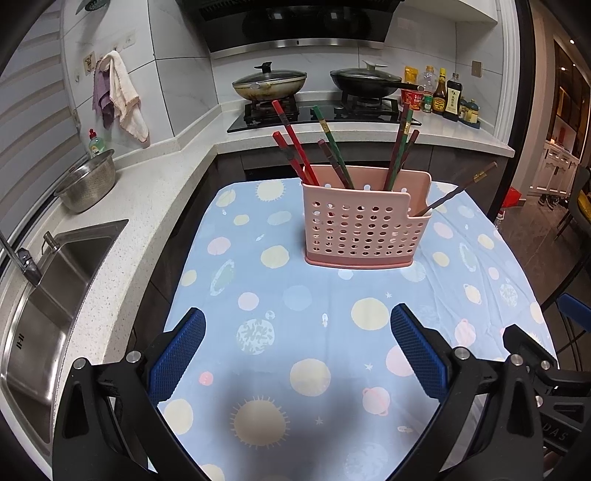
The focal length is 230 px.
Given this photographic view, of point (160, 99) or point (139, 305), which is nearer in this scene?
point (139, 305)

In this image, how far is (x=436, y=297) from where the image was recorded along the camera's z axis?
298mm

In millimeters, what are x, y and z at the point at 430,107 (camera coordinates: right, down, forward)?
(718, -709, 906)

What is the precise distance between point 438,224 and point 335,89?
1014 mm

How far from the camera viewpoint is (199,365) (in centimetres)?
24.9

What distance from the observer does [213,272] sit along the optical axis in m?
0.363

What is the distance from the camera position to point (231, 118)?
3.072 ft

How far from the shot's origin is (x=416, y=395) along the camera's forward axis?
7.99 inches

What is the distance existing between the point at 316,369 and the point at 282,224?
0.270m

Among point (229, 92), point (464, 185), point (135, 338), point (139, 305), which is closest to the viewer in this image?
point (464, 185)

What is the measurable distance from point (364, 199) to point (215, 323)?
0.858ft

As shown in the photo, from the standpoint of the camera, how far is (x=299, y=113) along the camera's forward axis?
0.838 metres

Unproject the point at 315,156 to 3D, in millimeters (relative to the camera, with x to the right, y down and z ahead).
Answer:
(66, -284, 737)

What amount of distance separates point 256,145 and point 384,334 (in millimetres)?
655

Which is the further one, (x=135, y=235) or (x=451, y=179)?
(x=451, y=179)

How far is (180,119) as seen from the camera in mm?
682

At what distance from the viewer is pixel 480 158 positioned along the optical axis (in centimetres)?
70.1

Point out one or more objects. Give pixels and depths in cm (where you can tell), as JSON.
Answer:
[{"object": "colander", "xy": [89, 181]}, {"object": "pink perforated utensil holder", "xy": [364, 226], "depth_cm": 29.6}, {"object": "blue planet-print cloth", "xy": [303, 333], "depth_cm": 28.3}, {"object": "steel sink", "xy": [48, 296]}]
